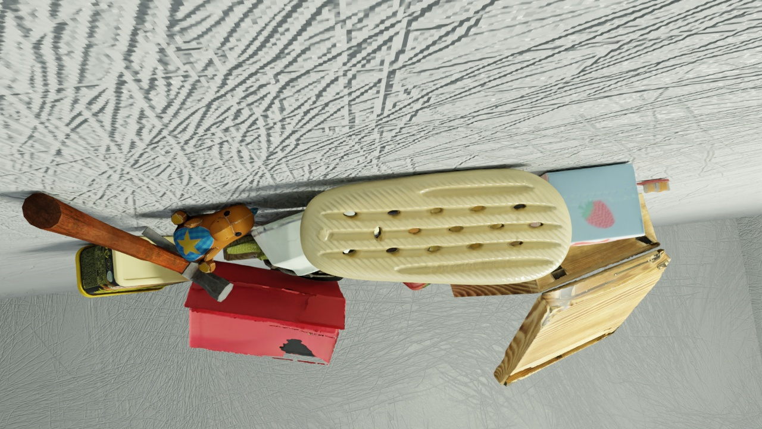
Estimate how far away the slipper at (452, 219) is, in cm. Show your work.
Edge pixels: (300, 226), (571, 226)
Physical size across the view ≈ 26.2 cm
Apparent size = 571 - 300 = 271 px
Focal length ≈ 550 px
Depth = focal length · physical size / apparent size = 550 · 26.2 / 271 = 53.2 cm
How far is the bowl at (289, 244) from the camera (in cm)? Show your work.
Edge pixels: (285, 217), (301, 276)
Physical size across the view ≈ 6.4 cm
Apparent size = √((301 - 285)² + (276 - 217)²) = 61 px
Depth = focal length · physical size / apparent size = 550 · 6.4 / 61 = 57.7 cm
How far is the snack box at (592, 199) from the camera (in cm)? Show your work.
Edge pixels: (543, 178), (632, 164)
Physical size across the view ≈ 10.0 cm
Apparent size = √((632 - 543)² + (178 - 164)²) = 90 px
Depth = focal length · physical size / apparent size = 550 · 10.0 / 90 = 61.1 cm
